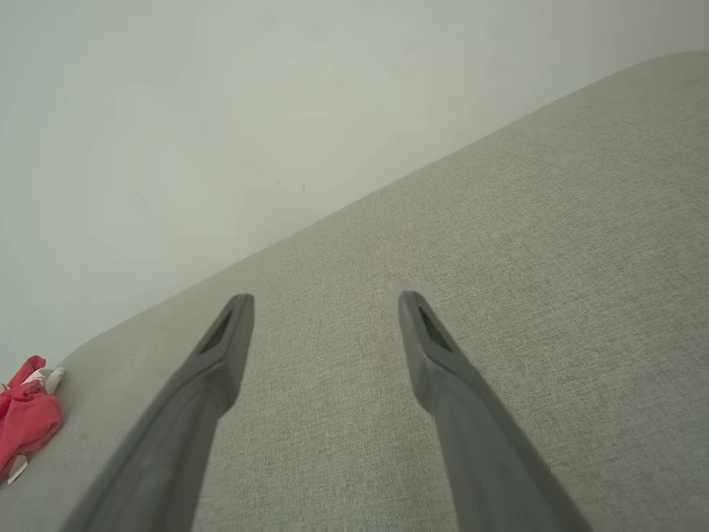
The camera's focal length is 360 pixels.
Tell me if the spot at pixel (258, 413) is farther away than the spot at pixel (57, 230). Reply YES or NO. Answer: NO
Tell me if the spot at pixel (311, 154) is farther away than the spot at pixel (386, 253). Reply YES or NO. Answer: YES
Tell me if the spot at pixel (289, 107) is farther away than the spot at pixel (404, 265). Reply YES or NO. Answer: YES
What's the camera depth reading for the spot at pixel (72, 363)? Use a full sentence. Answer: The scene depth at the spot at pixel (72, 363) is 21.1 inches.
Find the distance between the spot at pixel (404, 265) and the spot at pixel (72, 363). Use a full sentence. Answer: Going straight from the spot at pixel (404, 265) to the spot at pixel (72, 363) covers 22.1 inches.
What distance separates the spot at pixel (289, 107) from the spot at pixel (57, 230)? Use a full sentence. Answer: A string stretched from the spot at pixel (289, 107) to the spot at pixel (57, 230) would measure 20.5 inches.
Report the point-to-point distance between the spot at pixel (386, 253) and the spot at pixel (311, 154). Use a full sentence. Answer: The spot at pixel (386, 253) and the spot at pixel (311, 154) are 14.0 inches apart.
